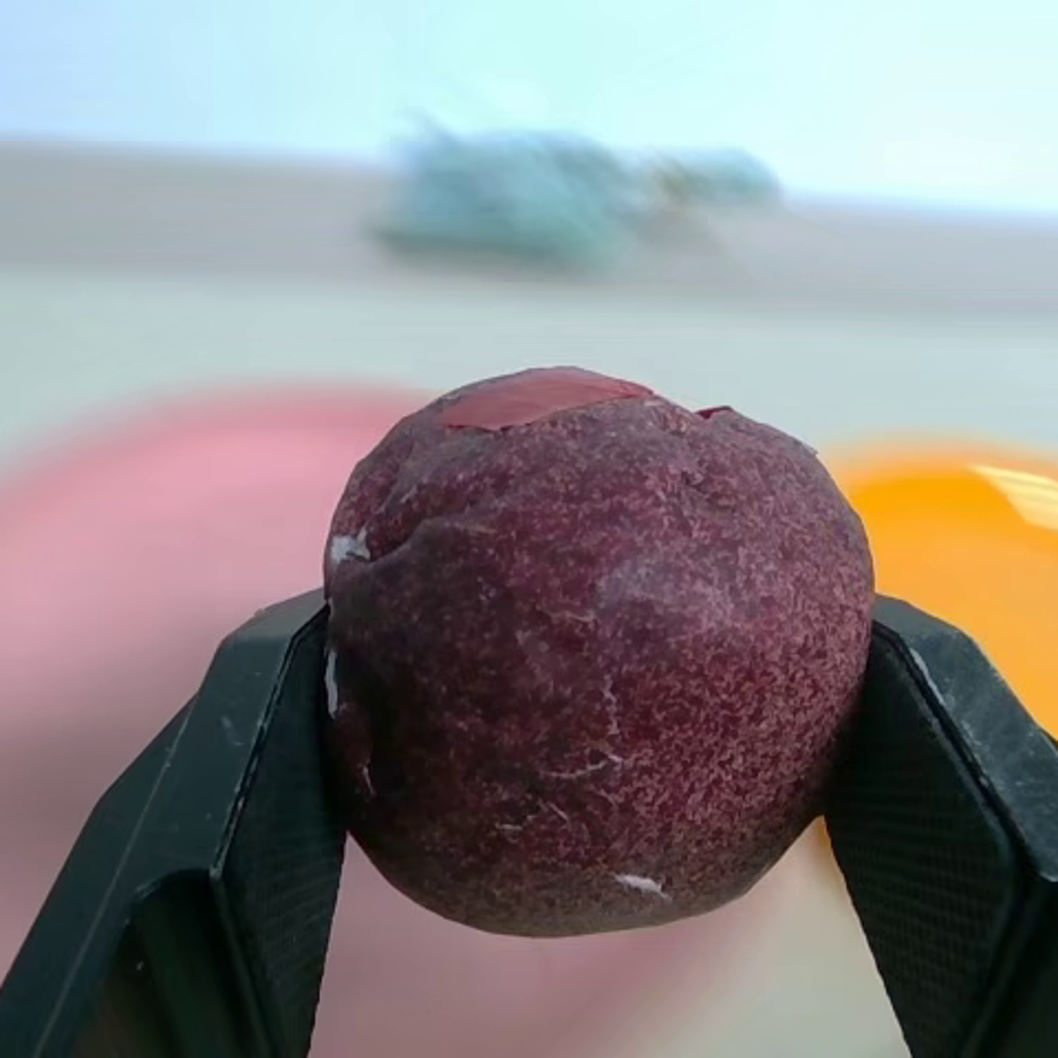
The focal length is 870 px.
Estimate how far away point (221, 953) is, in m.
0.062
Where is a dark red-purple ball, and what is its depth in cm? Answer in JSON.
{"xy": [600, 589], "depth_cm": 6.9}
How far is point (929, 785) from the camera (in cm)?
7.0
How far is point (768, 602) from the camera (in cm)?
7.2
